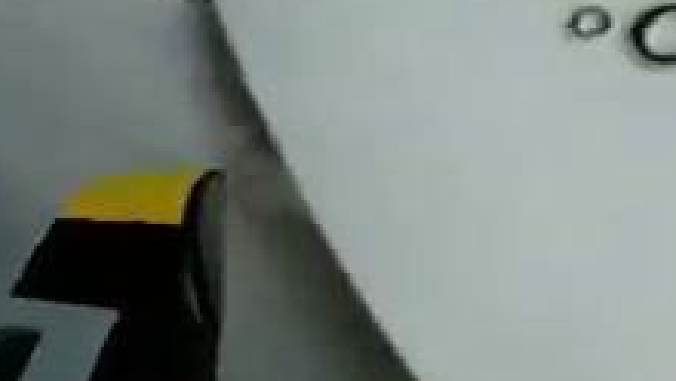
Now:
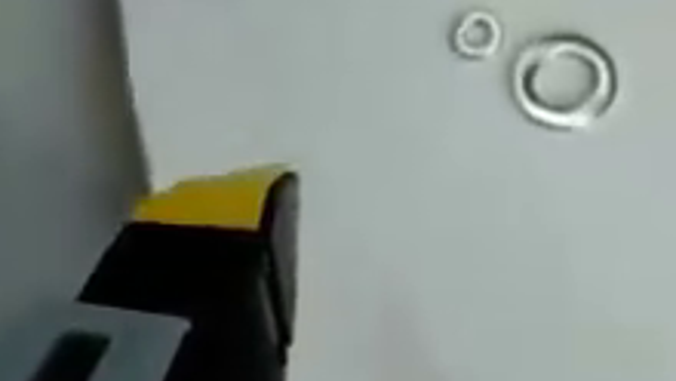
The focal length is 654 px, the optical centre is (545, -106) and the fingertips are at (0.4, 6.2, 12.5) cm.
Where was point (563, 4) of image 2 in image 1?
out of view
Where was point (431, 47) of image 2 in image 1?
[550, 39]
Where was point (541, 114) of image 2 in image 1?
[656, 63]
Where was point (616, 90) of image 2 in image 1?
out of view
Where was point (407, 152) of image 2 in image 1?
[544, 121]
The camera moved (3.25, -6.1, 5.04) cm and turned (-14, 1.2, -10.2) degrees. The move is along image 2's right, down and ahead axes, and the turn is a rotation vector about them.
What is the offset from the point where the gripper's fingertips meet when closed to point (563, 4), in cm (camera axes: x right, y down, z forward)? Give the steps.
In image 1: out of view, so can't triangulate
Depth ≈ 23.5 cm
Right of the camera = (x - centre x) * depth / focal length = (563 - 545) * 23.5 / 654 = 0.6 cm
Down from the camera = (y - centre y) * depth / focal length = (4 - (-106)) * 23.5 / 654 = 4.0 cm
From the fingertips = (right, down, depth) - fingertips = (0.6, 4.0, 23.5) - (0.4, 6.2, 12.5) = (0.2, -2.2, 11.0) cm
Would closing now pinch that exact spot? no
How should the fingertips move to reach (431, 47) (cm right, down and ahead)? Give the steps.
In image 1: (550, 39)
Lens distortion: small
With the camera's turn undone = (550, 39) rotated by (14, -1.2, 10.2) degrees = (525, -125)
Parallax in y = -125 - 47 = -172 px
Pixels from centre = -125 - (-106) = -19 px
Depth = (focal length * move down - pixels from centre * move ahead) / parallax = (654 * (-6.1) - (-19) * 5.04) / (-172) = (-3989.4 - (-95.76)) / (-172) = -3893.64 / (-172) = 22.6 cm
Right of the camera ≈ -4.0 cm
Down from the camera ≈ 5.5 cm
From the fingertips = (right, down, depth) - fingertips = (-4.0, 5.5, 22.6) - (0.4, 6.2, 12.5) = (-4.4, -0.7, 10.1) cm
Would closing now pinch that exact spot? no
